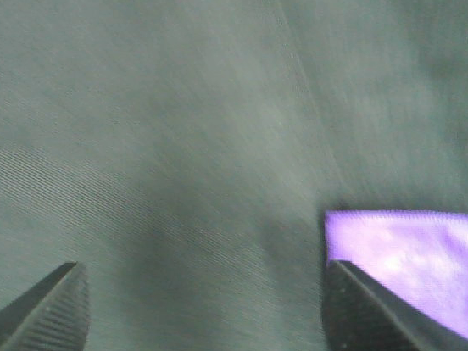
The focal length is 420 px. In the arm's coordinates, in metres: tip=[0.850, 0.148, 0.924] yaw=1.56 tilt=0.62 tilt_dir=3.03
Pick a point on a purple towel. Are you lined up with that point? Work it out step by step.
Purple towel: at (421, 254)
Where the gripper would land if it went straight down: (180, 290)
Gap right in the image ~ 0.185 m
Gap up in the image ~ 0.031 m
Image right, in the arm's axes = (cos(yaw), sin(yaw)) = (cos(1.56), sin(1.56)) = (0.011, 1.000)
Image up, in the arm's axes = (-sin(yaw), cos(yaw)) = (-1.000, 0.011)
Move = gap right * image right + gap up * image up = 0.185 * (0.011, 1.000) + 0.031 * (-1.000, 0.011) = (-0.029, 0.185) m
New position = tip + move = (0.850, 0.148) + (-0.029, 0.185) = (0.821, 0.333) m
Distance to move = sqrt((-0.029)**2 + 0.185**2) = 0.187 m
Lined up (within 0.02 m)? 0.187 >= 0.02, so no
